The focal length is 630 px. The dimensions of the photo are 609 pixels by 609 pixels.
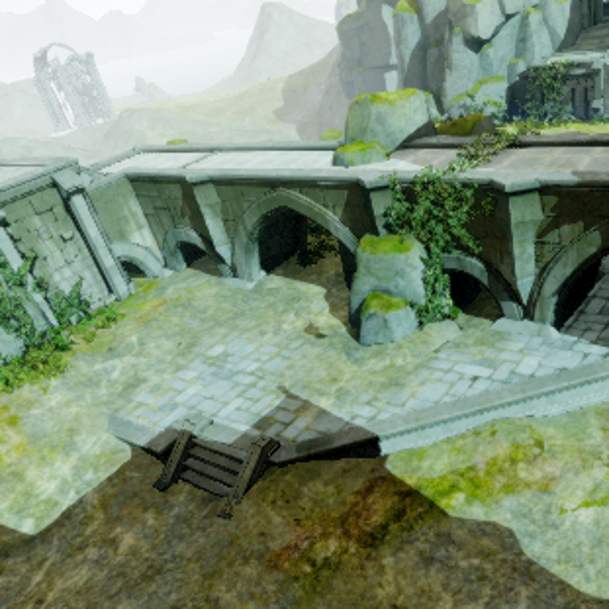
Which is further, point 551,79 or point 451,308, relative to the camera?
point 551,79

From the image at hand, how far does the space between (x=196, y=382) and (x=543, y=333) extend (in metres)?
12.1

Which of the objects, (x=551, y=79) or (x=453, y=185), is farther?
(x=551, y=79)

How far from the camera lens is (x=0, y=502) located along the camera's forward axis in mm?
19682

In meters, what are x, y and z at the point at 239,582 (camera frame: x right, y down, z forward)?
(-1.59, 6.97, 15.30)

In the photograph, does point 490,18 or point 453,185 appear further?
point 490,18

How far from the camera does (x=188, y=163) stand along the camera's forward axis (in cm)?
3100

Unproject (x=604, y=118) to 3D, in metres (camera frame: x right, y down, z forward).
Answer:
(20.92, -12.82, 43.01)

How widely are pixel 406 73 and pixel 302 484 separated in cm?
4606

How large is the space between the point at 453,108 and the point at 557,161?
32.0m

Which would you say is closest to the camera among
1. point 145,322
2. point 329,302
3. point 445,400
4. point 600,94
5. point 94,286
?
point 445,400

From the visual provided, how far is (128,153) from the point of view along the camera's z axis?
3566cm

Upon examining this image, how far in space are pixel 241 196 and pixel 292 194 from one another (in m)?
3.05

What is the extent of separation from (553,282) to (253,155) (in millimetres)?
15685

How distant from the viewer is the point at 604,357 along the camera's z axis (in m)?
17.6

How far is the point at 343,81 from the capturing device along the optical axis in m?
76.8

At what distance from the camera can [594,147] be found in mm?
19560

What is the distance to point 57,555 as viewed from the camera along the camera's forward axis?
59.6 feet

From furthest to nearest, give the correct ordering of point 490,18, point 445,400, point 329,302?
point 490,18 > point 329,302 > point 445,400

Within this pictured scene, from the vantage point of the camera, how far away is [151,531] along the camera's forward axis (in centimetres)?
1776

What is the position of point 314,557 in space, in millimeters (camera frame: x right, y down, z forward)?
(252, 6387, 15233)

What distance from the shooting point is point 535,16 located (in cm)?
4732

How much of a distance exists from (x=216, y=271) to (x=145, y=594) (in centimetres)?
1830
